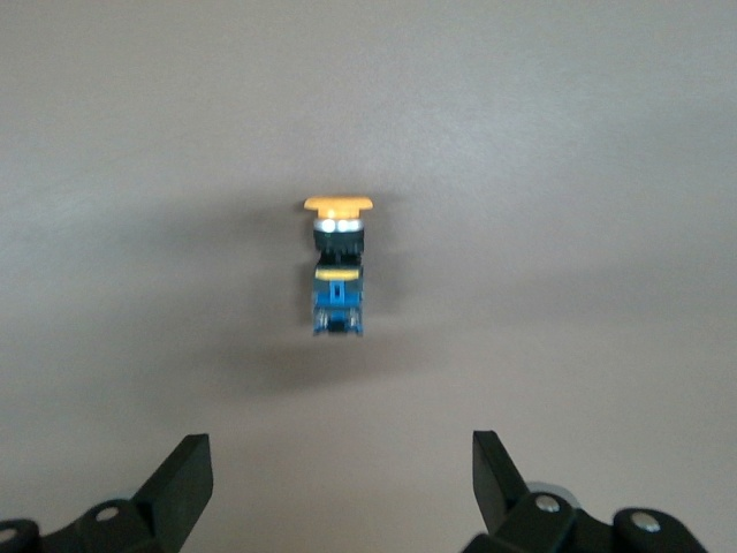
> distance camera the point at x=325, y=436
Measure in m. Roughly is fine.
0.31m
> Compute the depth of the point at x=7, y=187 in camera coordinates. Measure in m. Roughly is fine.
0.27m
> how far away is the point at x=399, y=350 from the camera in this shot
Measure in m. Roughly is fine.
0.30m
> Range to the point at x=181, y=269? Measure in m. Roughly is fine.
0.29m
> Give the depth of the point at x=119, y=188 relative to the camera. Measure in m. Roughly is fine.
0.27m
